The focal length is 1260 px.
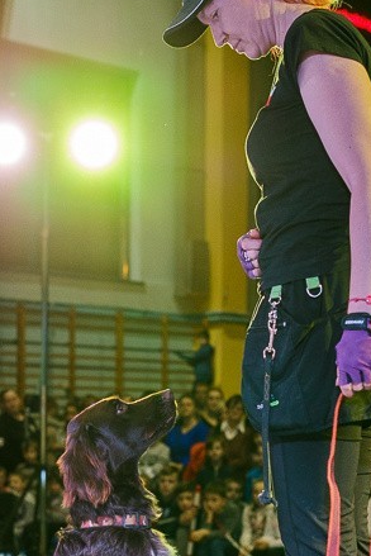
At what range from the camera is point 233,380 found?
1439cm

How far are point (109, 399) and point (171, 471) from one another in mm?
6484

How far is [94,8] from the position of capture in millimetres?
14285

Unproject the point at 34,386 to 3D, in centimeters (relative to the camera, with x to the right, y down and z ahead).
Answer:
(-162, 117, 1354)

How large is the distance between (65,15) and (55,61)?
490 millimetres

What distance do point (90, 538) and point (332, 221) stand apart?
0.84m

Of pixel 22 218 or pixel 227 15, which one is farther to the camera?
pixel 22 218

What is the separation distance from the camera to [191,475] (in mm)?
9476

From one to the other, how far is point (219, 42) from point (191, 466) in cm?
706

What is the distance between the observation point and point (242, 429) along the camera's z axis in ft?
31.1

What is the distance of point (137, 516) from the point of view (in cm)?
268

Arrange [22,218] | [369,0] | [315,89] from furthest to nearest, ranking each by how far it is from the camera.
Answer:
[369,0]
[22,218]
[315,89]

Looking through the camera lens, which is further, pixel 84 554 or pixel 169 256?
pixel 169 256

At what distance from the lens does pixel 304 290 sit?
8.66ft

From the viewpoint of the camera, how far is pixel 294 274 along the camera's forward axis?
267 cm

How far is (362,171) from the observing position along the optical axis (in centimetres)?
255

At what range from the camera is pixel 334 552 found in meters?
2.50

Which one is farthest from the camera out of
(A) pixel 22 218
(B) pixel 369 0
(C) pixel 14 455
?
(B) pixel 369 0

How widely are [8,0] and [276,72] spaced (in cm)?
1091

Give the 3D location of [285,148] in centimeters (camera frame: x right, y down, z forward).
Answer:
(21, -27, 273)

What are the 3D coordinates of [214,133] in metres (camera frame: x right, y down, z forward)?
(0.33, -1.63, 14.77)

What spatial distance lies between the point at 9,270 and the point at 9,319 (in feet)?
1.72
